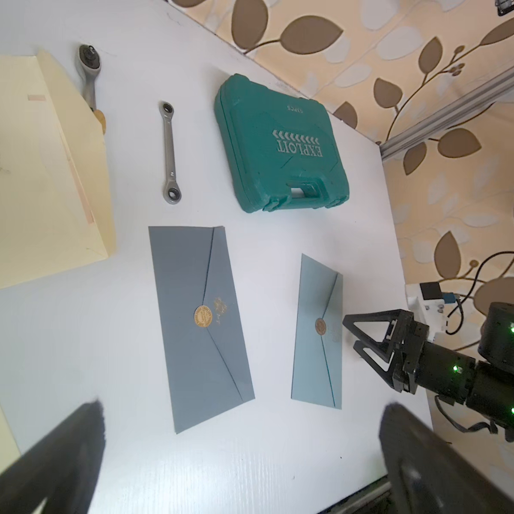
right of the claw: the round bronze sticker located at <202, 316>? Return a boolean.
False
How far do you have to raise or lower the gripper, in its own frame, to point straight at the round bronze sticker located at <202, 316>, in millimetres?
Go 137 mm down.
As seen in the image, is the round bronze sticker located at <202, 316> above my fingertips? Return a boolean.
True.
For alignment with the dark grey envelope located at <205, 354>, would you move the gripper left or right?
Going by the photo, left.
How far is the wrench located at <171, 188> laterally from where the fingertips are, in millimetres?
93 mm to the left, approximately.
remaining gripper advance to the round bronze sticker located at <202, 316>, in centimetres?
22.6 cm from the fingertips.
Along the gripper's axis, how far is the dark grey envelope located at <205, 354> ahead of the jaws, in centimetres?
19.9 cm ahead.
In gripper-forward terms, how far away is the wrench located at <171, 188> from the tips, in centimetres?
30.7 cm or so.
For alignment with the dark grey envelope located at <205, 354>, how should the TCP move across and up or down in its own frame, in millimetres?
Move 46 mm to the left and 170 mm down.
